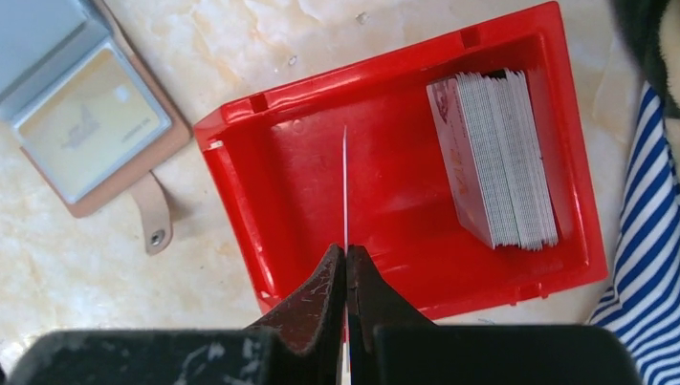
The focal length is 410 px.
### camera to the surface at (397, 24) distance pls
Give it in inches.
Depth: 9.2 in.

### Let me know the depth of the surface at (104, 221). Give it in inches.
Looks like 11.2 in.

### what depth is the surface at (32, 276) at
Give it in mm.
The camera is 302 mm from the surface at (32, 276).

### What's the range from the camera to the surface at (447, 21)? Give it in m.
0.230 m from the camera.

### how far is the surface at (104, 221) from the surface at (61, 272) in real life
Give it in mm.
roughly 55 mm

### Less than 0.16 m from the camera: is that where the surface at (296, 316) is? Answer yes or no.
Yes.

